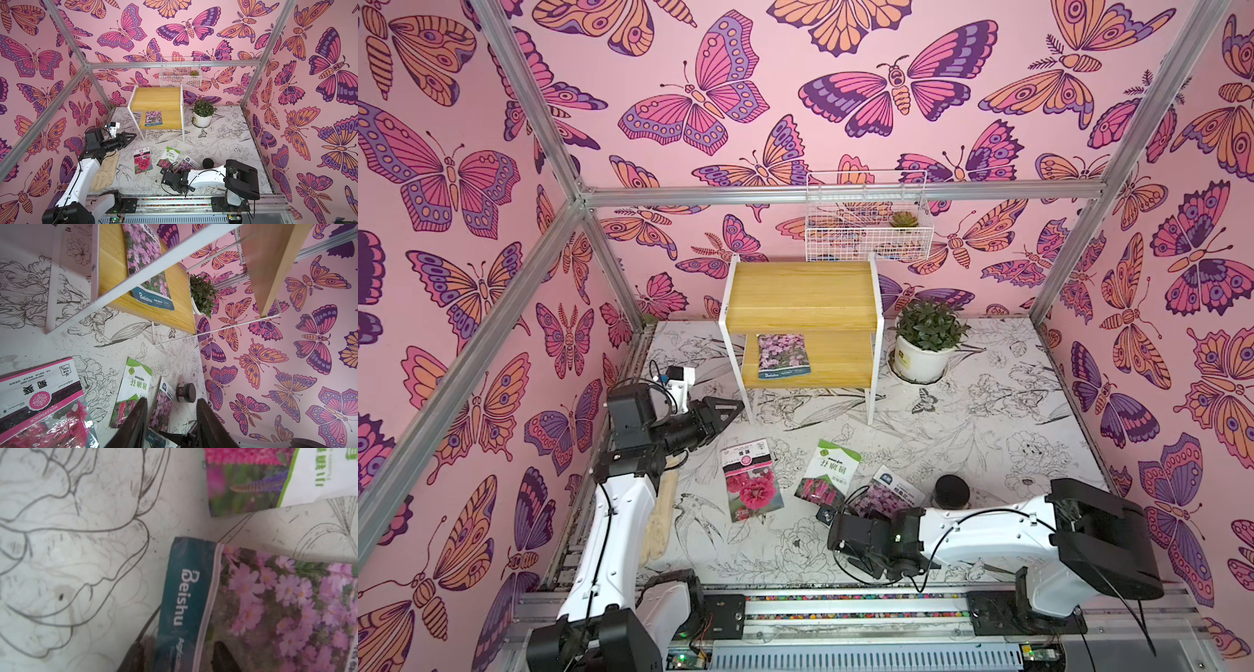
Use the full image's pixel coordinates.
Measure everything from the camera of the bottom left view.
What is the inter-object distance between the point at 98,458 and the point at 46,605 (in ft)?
0.213

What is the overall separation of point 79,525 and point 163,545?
0.039 meters

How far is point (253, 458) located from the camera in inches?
3.68

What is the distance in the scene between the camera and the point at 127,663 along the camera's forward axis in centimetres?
8.2

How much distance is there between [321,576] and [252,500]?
60mm

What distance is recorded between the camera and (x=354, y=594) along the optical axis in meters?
0.125

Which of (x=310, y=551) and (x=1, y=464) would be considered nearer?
(x=1, y=464)

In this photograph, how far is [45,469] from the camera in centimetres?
7.7

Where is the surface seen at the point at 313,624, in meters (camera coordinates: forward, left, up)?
(0.118, -0.081, -0.036)

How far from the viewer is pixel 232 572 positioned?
0.100m

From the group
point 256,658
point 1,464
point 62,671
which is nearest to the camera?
point 1,464

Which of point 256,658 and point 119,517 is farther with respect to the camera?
point 256,658

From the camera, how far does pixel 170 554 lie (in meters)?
0.093

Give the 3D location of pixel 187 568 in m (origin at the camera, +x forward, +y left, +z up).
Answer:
(0.093, -0.004, -0.003)

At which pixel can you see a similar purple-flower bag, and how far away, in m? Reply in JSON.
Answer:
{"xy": [279, 629], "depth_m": 0.112}

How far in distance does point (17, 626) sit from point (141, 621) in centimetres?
5.4

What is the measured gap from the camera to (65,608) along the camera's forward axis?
89 mm

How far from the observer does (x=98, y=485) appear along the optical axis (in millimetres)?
84
